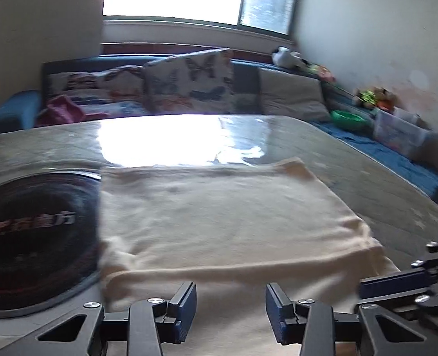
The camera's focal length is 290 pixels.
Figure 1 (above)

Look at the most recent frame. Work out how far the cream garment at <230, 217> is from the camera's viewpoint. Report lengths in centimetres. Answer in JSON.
{"value_cm": 28.8}
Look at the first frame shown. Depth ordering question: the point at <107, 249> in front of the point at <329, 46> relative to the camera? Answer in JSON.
{"value": true}
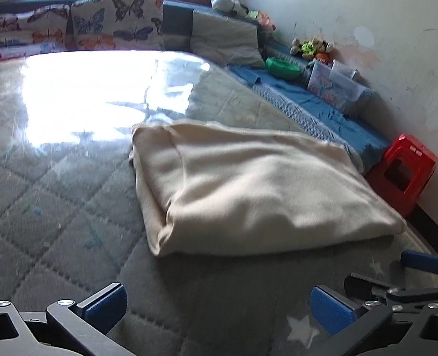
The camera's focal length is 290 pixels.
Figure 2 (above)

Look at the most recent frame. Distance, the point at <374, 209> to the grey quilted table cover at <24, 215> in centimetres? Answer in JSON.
{"value_cm": 31.4}
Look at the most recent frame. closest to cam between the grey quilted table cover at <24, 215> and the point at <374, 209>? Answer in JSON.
{"value": "grey quilted table cover at <24, 215>"}
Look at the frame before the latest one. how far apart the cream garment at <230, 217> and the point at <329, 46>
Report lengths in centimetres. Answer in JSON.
{"value_cm": 282.9}
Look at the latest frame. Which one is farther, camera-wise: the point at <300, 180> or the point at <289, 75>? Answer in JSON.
{"value": "point at <289, 75>"}
